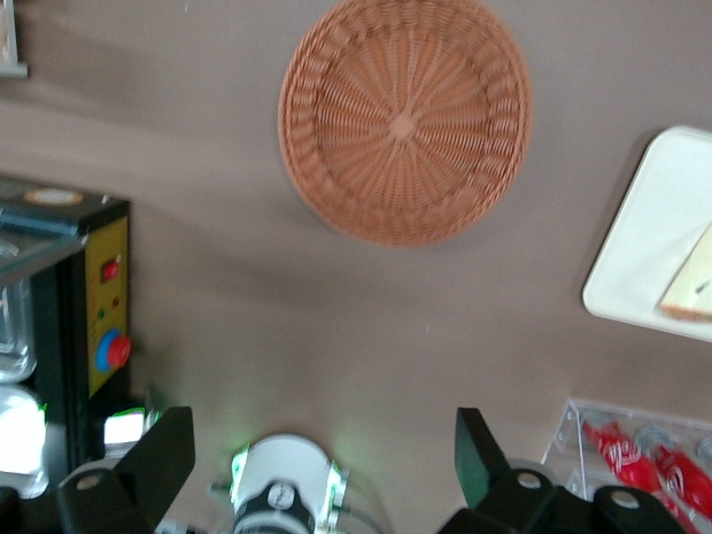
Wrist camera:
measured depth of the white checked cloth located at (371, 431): Not in frame
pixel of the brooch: Not in the image
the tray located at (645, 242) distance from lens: 61 centimeters
